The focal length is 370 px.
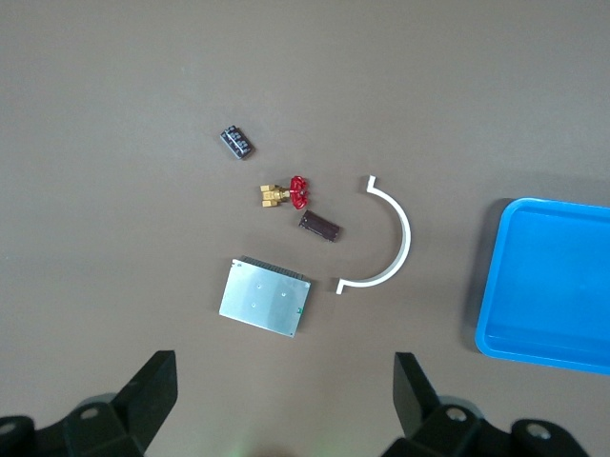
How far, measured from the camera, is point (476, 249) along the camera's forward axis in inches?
23.70

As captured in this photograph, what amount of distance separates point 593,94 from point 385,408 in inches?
23.98

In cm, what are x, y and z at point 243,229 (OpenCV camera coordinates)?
(-10.8, -0.4, 62.0)

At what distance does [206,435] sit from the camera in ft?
2.240

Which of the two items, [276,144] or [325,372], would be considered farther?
[325,372]

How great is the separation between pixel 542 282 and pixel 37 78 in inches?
35.21

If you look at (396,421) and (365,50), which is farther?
(396,421)

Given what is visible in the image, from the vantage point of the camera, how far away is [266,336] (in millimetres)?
646

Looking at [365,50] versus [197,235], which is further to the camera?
[197,235]

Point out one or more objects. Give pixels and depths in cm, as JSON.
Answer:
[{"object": "capacitor", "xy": [238, 142], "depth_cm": 57.6}]

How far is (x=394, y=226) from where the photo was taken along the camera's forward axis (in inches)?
23.79

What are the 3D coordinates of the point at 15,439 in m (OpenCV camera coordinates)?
(-0.074, 0.053, 0.094)

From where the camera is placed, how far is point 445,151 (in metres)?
0.581

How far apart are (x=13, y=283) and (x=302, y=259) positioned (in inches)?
20.58

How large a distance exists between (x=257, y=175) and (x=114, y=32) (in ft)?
1.048

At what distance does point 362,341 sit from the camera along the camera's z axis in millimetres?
637

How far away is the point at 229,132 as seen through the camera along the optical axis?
0.574m

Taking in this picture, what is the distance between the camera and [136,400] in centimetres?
11.6
